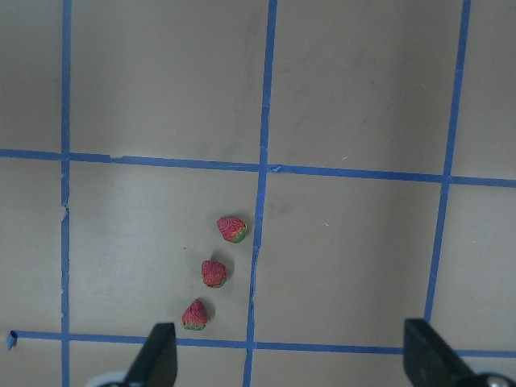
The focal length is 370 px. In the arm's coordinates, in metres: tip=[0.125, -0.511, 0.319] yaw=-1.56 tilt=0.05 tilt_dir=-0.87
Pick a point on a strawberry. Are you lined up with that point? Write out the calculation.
Strawberry: pixel (231, 227)
Spot straight below the gripper: (261, 222)
Error right in the picture ~ -0.036 m
Error up in the picture ~ -0.002 m
Picture right, in the arm's axes = (cos(yaw), sin(yaw)) = (cos(-1.56), sin(-1.56)) = (0.011, -1.000)
Picture up, in the arm's axes = (-sin(yaw), cos(yaw)) = (1.000, 0.011)
Move = error right * picture right + error up * picture up = -0.036 * (0.011, -1.000) + (-0.002) * (1.000, 0.011) = (-0.002, 0.036) m
Target = tip + move = (0.125, -0.511) + (-0.002, 0.036) = (0.123, -0.475) m
Length of the move = sqrt((-0.002)**2 + 0.036**2) = 0.036 m
Lined up (within 0.02 m)? 0.036 >= 0.02, so no
